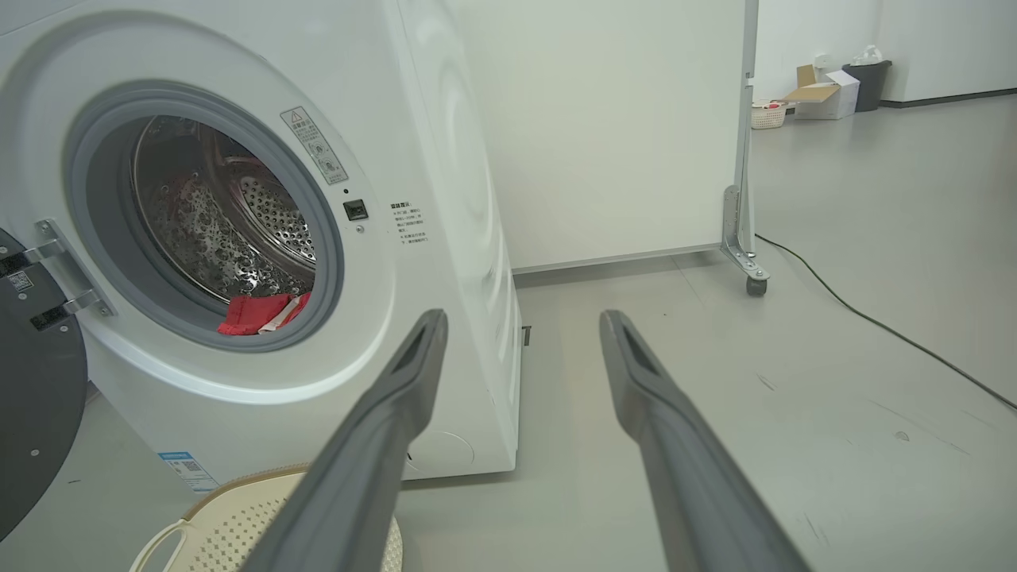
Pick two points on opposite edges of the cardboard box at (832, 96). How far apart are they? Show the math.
Actual span ~ 32.8 cm
Opposite edges: (794, 90), (856, 101)
Span in the image = sqrt((856 - 794)**2 + (101 - 90)**2) = 63 px
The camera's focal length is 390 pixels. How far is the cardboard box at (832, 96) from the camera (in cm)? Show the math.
Depth = focal length * actual span / span in the image = 390 * 32.8 / 63 = 203.0 cm
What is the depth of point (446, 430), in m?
0.523
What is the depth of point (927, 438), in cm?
50.1
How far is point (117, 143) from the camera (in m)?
0.412
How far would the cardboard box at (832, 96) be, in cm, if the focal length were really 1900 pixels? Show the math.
Depth = focal length * actual span / span in the image = 1900 * 32.8 / 63 = 989.2 cm
